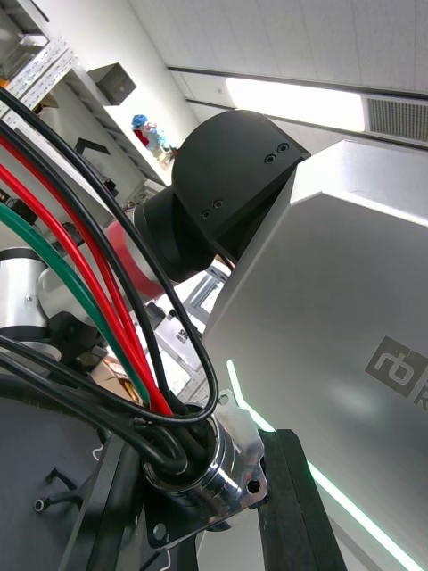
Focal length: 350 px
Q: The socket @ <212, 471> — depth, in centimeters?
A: approx. 8.5 centimeters
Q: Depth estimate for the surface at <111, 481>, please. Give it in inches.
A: approx. 3.2 inches
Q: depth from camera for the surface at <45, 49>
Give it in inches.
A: approx. 84.7 inches
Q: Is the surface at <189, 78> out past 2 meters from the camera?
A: yep
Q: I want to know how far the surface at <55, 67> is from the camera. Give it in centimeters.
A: approx. 222.3 centimeters
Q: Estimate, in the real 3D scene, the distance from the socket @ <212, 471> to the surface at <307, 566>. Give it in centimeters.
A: approx. 2.8 centimeters
